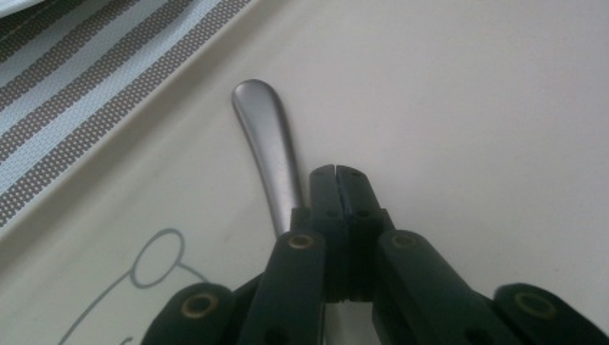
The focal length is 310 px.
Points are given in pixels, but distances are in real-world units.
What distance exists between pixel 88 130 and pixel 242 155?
6.7 cm

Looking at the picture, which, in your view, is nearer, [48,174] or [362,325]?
[362,325]

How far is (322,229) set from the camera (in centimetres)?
7.6

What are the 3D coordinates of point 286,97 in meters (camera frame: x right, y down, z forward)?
(-0.008, -0.032, 0.130)

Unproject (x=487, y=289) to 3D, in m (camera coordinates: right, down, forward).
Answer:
(0.063, 0.040, 0.106)

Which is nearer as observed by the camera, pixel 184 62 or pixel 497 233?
pixel 497 233

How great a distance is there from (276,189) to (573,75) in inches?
5.42

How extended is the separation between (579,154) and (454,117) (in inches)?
1.98

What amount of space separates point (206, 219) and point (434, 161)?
0.089m

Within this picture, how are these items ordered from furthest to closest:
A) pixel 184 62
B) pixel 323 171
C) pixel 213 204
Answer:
pixel 184 62, pixel 213 204, pixel 323 171

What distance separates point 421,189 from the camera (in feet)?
0.386

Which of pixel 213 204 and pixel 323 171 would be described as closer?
pixel 323 171

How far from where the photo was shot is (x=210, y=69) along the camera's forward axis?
0.130 m

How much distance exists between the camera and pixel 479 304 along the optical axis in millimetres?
53

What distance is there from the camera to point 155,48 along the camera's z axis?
0.142 meters

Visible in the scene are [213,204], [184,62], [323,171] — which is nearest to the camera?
[323,171]

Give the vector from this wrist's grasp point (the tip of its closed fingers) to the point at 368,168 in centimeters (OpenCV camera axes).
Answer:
(1.5, -0.9, 0.7)

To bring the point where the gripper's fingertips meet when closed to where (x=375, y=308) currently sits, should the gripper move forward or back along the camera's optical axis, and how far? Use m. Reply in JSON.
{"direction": "back", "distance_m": 0.038}

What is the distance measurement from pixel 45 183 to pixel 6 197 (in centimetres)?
1.5

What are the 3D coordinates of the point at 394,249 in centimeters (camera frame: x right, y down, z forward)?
(1.9, 1.7, 6.8)

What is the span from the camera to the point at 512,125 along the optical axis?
0.415 feet

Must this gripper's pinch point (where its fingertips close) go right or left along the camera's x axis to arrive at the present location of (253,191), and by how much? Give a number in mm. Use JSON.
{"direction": "left", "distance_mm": 29}

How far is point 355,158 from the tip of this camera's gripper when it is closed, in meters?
0.018

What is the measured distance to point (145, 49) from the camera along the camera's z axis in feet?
0.465

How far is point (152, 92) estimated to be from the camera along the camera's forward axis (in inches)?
5.29

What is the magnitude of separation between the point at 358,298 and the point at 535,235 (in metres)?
0.079

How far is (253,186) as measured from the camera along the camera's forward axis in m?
0.118
